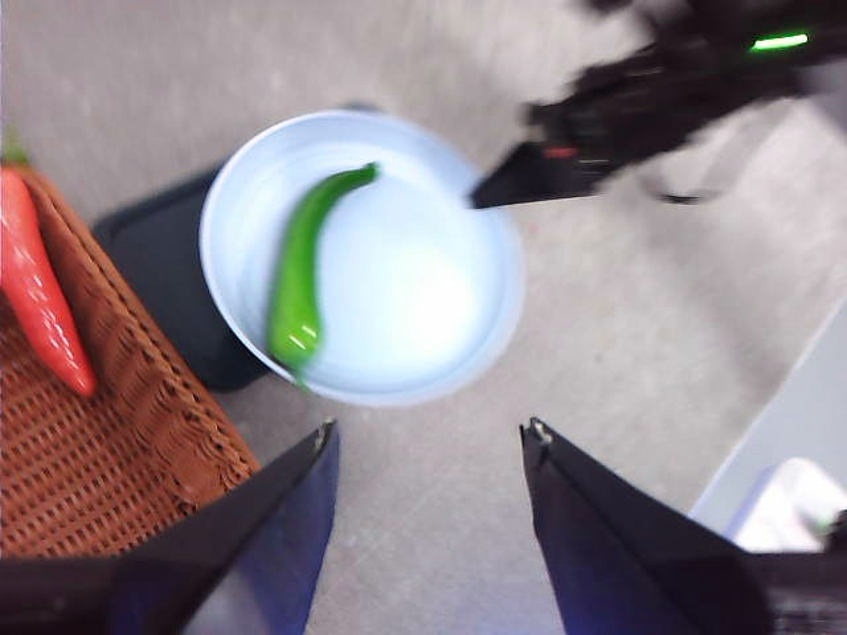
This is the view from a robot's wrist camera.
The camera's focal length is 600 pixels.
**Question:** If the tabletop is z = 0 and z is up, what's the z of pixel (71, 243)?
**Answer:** Roughly 60 mm

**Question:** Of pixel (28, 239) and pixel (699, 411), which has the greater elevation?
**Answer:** Pixel (28, 239)

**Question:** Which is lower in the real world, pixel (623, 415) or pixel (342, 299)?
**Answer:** Pixel (623, 415)

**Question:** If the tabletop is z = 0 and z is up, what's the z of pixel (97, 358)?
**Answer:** Roughly 18 mm

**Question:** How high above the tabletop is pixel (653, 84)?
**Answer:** Roughly 220 mm

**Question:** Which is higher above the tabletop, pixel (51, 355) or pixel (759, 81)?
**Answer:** Pixel (759, 81)

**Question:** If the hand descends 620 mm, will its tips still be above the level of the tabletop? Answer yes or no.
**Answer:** No

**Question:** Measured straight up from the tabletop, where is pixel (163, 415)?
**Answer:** Roughly 41 mm

